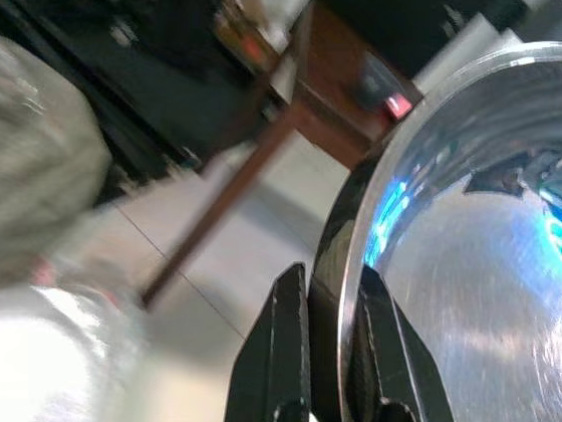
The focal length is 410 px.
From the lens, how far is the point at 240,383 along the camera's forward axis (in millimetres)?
69

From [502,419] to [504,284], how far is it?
0.140ft

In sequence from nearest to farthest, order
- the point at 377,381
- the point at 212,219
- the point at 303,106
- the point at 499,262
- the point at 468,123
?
the point at 377,381, the point at 468,123, the point at 499,262, the point at 303,106, the point at 212,219

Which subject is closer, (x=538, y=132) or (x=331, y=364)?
(x=331, y=364)

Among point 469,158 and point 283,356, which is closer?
point 283,356

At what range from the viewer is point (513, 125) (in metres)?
0.128

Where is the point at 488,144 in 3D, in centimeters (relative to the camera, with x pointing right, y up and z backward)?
(6.7, 2.2, -13.0)

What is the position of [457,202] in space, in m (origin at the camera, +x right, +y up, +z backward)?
(0.060, 0.003, -0.137)

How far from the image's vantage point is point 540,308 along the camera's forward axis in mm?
139

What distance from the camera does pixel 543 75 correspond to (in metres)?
0.110

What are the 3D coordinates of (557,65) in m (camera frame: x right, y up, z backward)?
(0.074, 0.039, -0.108)

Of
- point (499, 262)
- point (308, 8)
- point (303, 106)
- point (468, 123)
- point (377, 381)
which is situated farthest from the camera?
point (308, 8)

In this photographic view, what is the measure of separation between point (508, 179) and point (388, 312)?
0.094 m

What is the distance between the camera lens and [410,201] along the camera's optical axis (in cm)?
12.5

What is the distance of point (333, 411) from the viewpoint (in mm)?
74

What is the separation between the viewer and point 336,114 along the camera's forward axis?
0.661 metres

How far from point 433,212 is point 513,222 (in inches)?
1.39

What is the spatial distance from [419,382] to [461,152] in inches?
3.26

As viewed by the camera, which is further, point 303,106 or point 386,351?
point 303,106

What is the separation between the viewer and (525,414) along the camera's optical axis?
123 mm

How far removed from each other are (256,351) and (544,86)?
0.110 m

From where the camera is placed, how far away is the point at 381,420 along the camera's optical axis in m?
0.066

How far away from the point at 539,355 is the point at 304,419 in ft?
0.354
